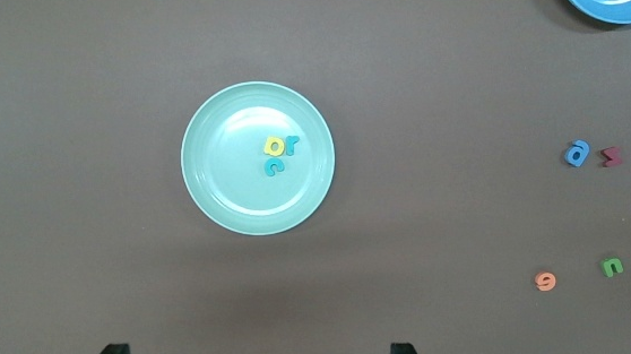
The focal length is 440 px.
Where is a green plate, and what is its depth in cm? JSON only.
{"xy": [223, 183], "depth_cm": 58.8}
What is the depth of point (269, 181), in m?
0.589
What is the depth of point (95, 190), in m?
0.595
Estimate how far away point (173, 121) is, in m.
0.585
